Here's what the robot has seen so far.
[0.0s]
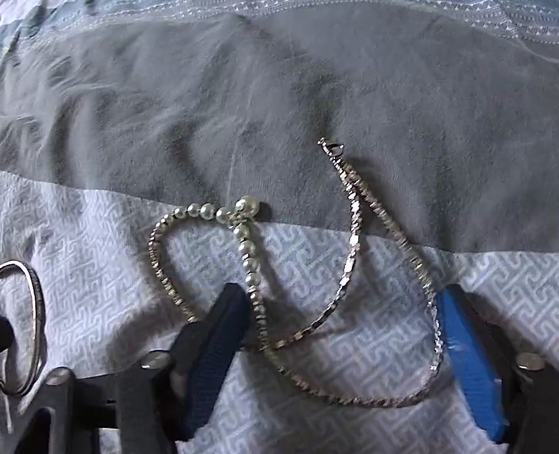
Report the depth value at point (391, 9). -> 182mm
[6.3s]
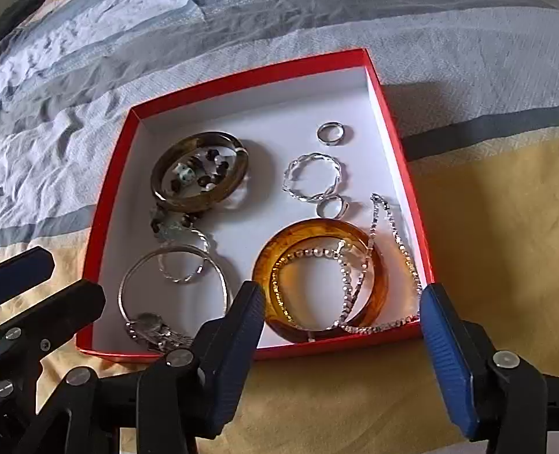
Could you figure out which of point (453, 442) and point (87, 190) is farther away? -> Point (87, 190)
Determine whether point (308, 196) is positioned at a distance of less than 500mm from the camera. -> Yes
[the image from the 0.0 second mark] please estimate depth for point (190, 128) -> 158mm
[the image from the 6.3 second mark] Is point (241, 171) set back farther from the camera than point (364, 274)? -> Yes
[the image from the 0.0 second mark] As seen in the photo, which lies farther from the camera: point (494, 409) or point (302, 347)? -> Point (302, 347)
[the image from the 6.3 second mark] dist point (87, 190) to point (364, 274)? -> 260mm
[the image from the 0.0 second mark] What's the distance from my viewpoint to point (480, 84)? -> 138mm
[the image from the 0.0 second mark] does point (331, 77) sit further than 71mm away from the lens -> Yes
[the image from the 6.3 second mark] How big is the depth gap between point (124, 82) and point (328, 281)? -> 198mm
